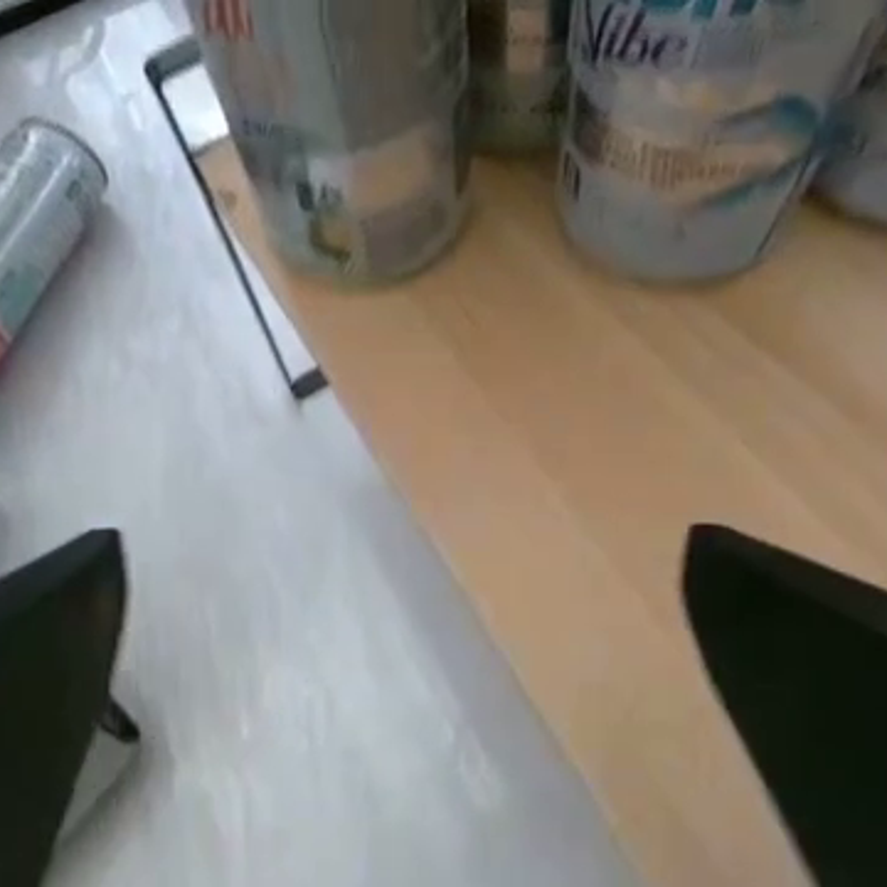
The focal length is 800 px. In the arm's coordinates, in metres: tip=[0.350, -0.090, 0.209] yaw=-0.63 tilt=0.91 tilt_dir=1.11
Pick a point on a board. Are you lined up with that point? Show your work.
Board: at (728, 422)
Where the gripper would land if lowered straight down: (480, 784)
Gap right in the picture ≈ 0.066 m
Gap up in the picture ≈ 0.054 m
Picture right, in the arm's axes = (cos(yaw), sin(yaw)) = (cos(-0.63), sin(-0.63)) = (0.808, -0.589)
Picture up, in the arm's axes = (-sin(yaw), cos(yaw)) = (0.589, 0.808)
Move = gap right * picture right + gap up * picture up = 0.066 * (0.808, -0.589) + 0.054 * (0.589, 0.808) = (0.085, 0.005) m
Goal = tip + move = (0.350, -0.090) + (0.085, 0.005) = (0.435, -0.085) m
Length of the move = sqrt(0.085^2 + 0.005^2) = 0.085 m
Lined up (within 0.02 m)? 0.085 >= 0.02, so no
